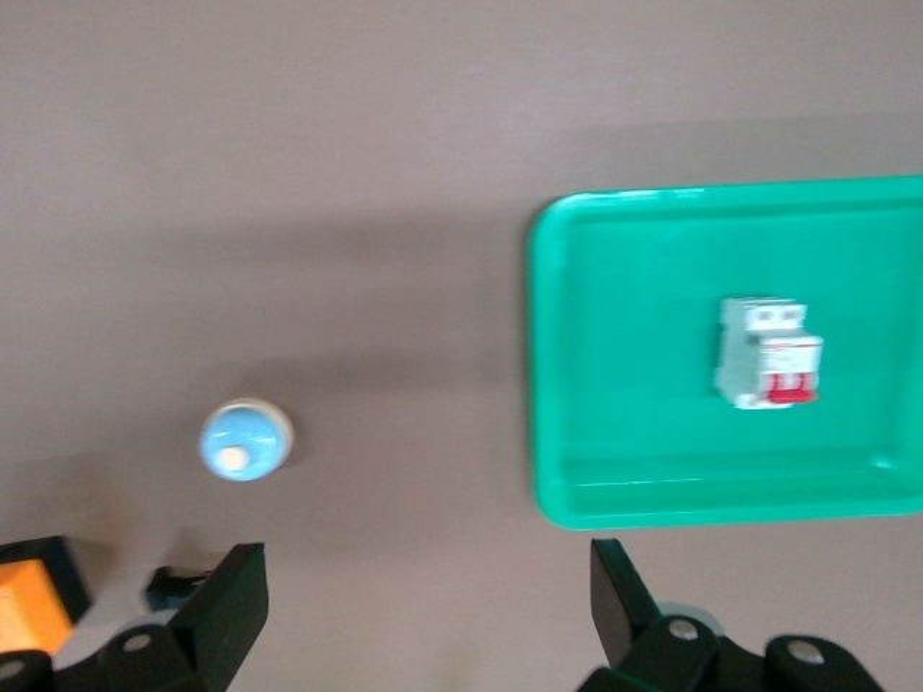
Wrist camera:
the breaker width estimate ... 6.7 cm
